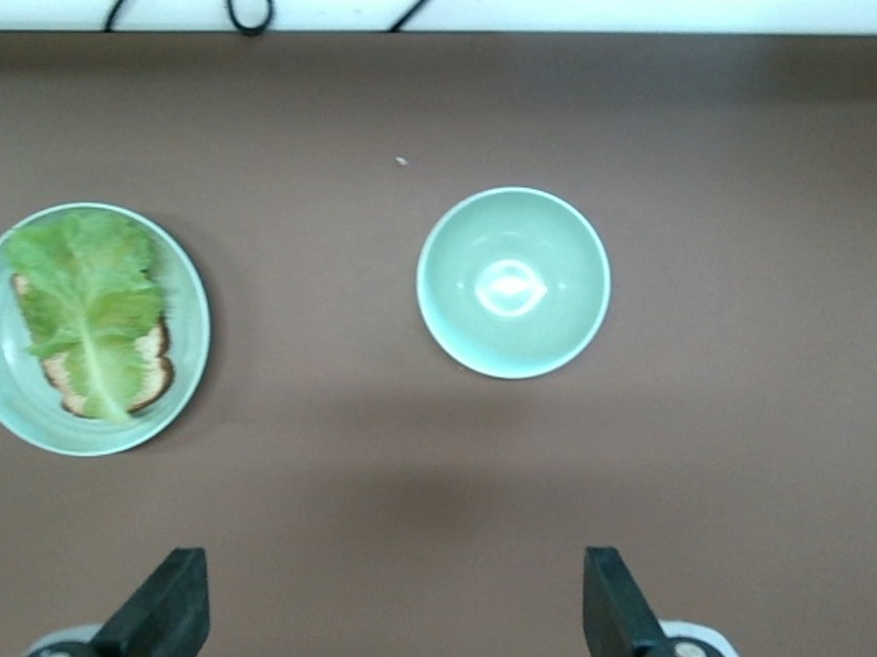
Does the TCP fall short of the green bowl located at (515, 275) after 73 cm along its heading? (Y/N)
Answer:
N
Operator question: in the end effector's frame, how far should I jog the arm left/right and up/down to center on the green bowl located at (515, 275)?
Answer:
Right by 6.9 cm; up by 6.7 cm
